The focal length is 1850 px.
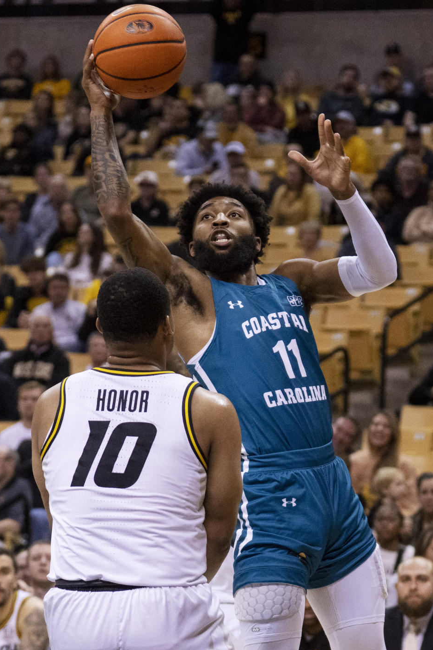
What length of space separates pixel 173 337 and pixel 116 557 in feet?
3.29

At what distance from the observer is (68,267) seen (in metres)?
19.0

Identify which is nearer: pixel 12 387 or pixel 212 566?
pixel 212 566

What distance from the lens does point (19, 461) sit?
575 inches

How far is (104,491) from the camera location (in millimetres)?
4950

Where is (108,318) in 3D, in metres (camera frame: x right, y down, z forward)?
(-0.31, -0.02, 5.28)

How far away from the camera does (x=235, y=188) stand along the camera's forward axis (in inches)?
309

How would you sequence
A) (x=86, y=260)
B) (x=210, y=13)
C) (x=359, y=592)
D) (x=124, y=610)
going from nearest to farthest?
1. (x=124, y=610)
2. (x=359, y=592)
3. (x=86, y=260)
4. (x=210, y=13)

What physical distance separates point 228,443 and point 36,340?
36.1ft

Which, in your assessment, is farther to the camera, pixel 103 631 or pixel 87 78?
pixel 87 78

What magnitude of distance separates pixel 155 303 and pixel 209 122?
18983 millimetres

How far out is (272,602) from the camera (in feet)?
20.0

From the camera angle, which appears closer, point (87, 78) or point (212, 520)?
point (212, 520)

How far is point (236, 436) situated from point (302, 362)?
170 centimetres

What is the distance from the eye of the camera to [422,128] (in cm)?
2364

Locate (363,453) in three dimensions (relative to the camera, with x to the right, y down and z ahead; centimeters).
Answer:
(112, 97, 1403)

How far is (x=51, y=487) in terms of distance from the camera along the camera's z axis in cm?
517

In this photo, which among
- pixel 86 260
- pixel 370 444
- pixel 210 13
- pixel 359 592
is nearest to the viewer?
pixel 359 592

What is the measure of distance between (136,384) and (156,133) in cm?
1982

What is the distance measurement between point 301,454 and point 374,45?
72.3ft

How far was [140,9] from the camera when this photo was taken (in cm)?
792

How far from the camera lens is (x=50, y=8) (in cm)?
3161

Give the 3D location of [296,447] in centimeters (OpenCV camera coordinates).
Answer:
(28, 43, 655)
